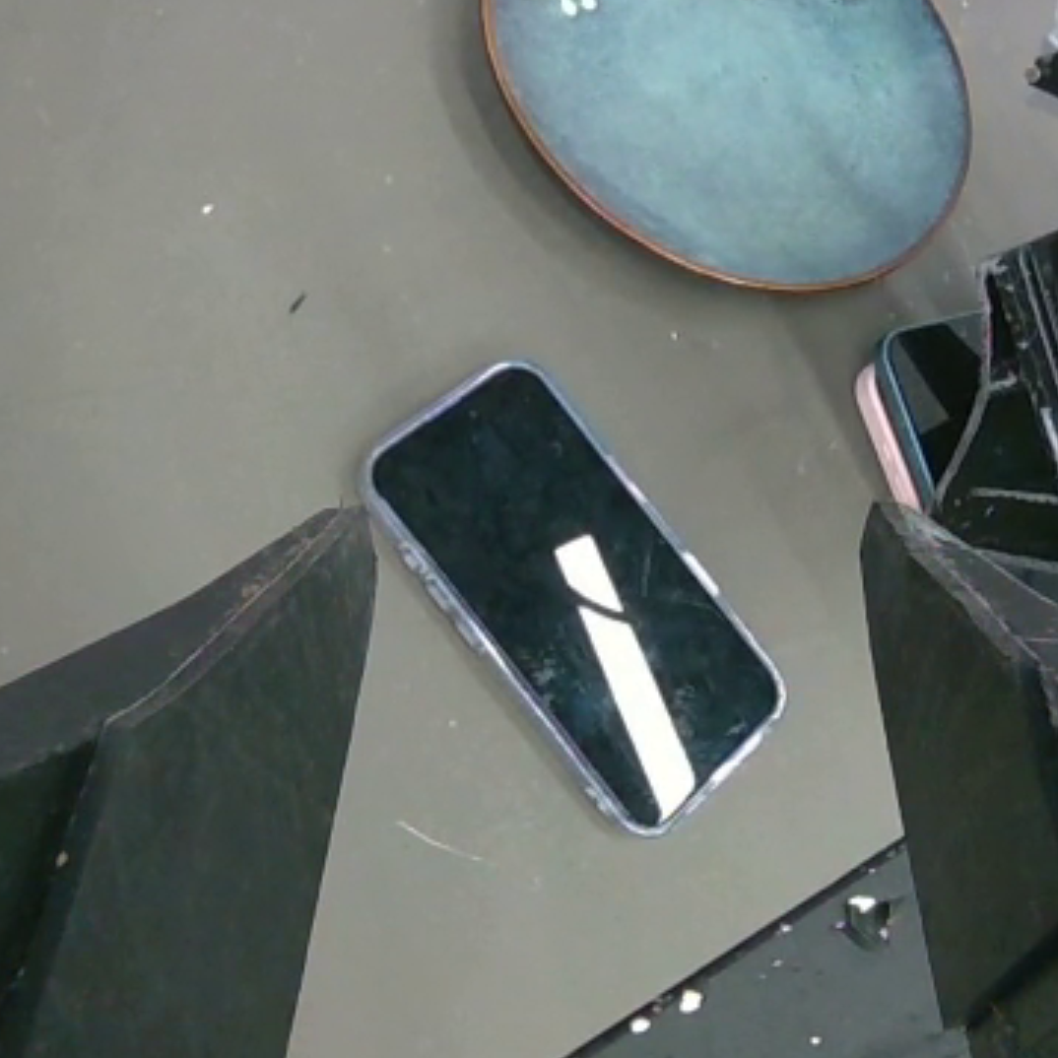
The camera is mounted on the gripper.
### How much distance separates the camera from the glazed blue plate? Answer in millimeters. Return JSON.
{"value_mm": 471}

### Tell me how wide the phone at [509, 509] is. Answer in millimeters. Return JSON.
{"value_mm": 74}

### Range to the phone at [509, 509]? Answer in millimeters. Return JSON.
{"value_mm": 370}

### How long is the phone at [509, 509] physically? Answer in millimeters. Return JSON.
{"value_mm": 150}

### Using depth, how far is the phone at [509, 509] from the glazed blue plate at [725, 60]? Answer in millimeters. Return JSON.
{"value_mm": 215}

